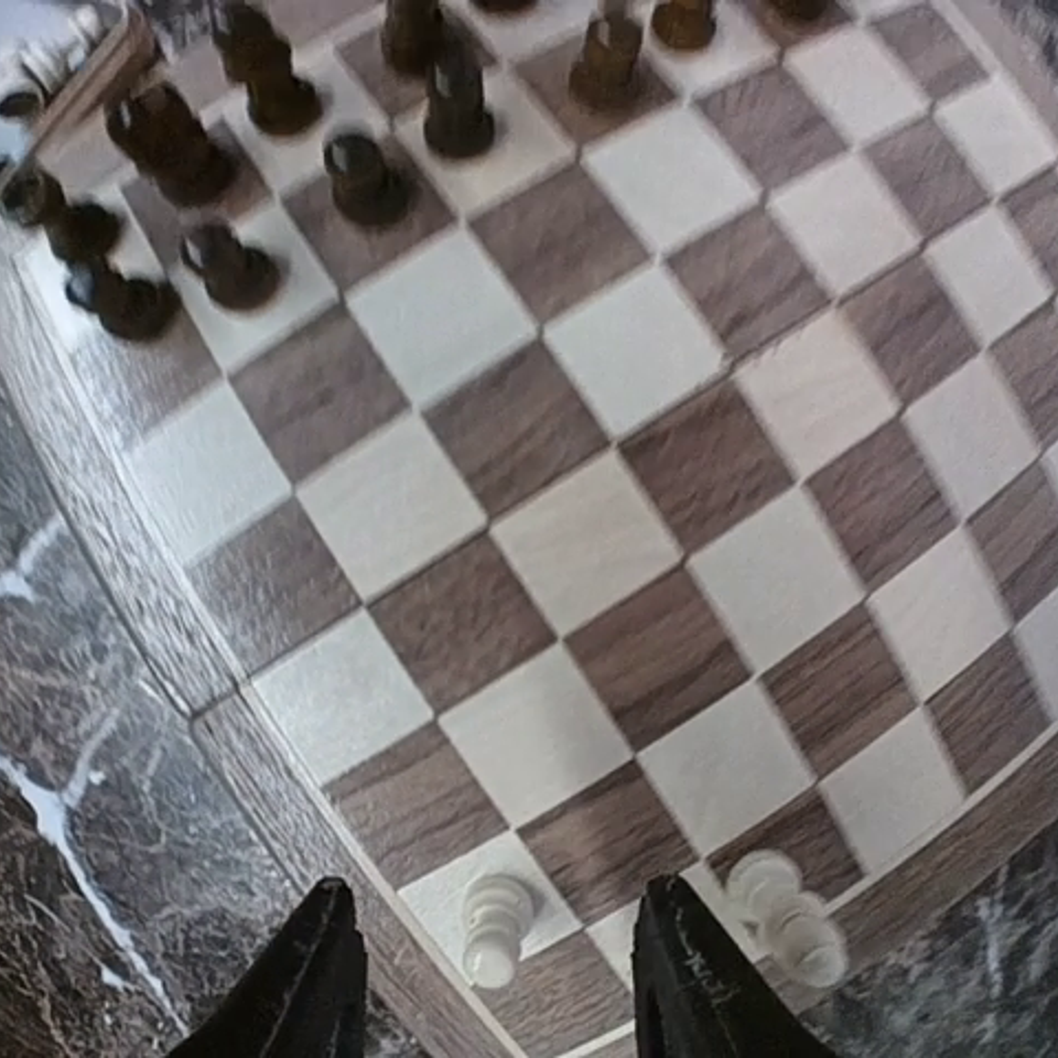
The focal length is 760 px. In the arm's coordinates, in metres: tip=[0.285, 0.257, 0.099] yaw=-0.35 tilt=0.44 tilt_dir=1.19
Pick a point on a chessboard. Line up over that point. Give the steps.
Chessboard: at (653, 424)
Spot straight below the gripper: (497, 774)
Gap right in the picture ≈ 0.033 m
Gap up in the picture ≈ 0.073 m
Picture right, in the arm's axes = (cos(yaw), sin(yaw)) = (cos(-0.35), sin(-0.35)) = (0.939, -0.343)
Picture up, in the arm's axes = (-sin(yaw), cos(yaw)) = (0.343, 0.939)
Move = gap right × picture right + gap up × picture up = 0.033 × (0.939, -0.343) + 0.073 × (0.343, 0.939) = (0.056, 0.057) m
Target = tip + move = (0.285, 0.257) + (0.056, 0.057) = (0.341, 0.314) m
Length of the move = √(0.056² + 0.057²) = 0.080 m
Lined up before the move (within 0.02 m)? 0.080 ≥ 0.02, so no
